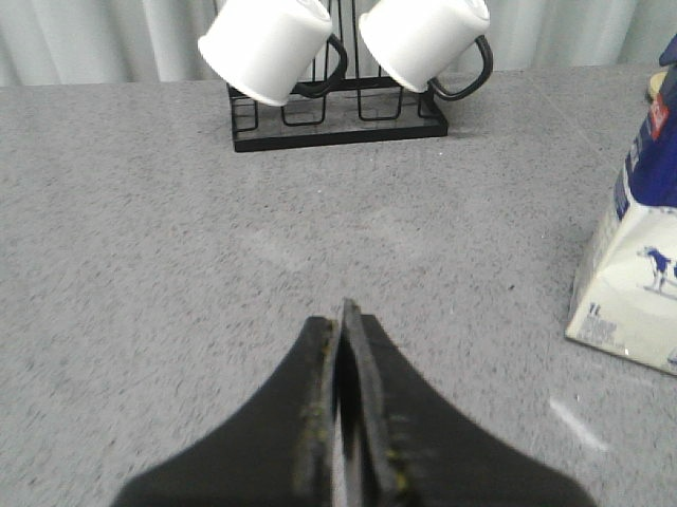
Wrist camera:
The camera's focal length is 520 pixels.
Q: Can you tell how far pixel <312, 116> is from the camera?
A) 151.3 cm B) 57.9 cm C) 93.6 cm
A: B
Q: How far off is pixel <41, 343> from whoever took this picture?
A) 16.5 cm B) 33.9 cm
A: B
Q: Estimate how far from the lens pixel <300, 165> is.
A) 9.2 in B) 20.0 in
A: B
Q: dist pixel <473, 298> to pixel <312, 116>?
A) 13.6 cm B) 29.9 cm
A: B
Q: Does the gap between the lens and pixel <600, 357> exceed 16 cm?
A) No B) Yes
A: B
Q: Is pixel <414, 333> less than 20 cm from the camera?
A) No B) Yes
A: A
